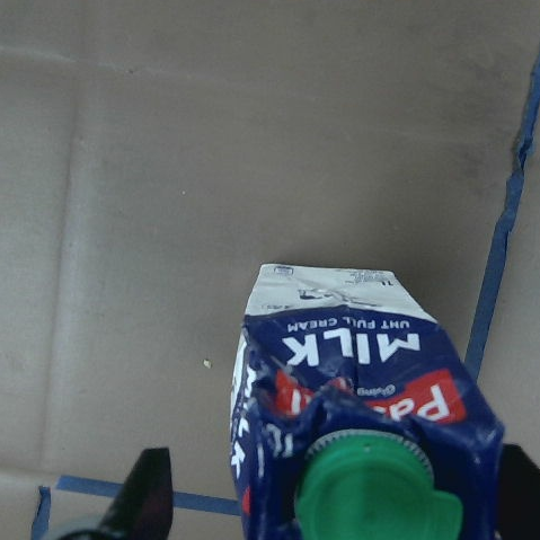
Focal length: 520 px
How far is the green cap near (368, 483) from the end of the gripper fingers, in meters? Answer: Around 0.051 meters to the green cap near (368, 483).
